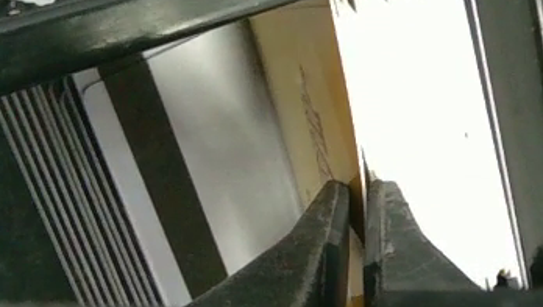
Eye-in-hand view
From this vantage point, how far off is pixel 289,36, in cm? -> about 16.9 cm
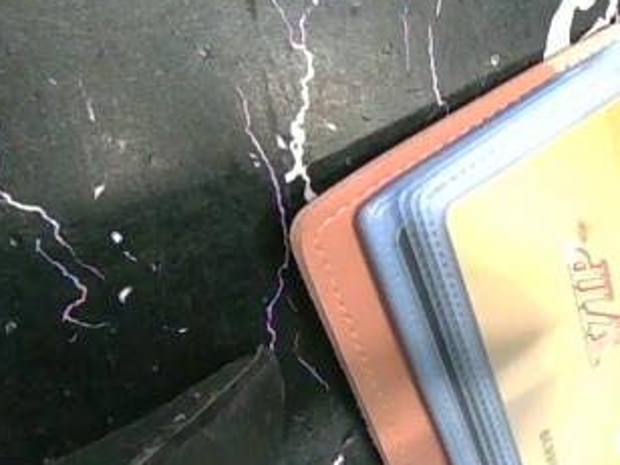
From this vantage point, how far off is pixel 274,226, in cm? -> about 14.6 cm
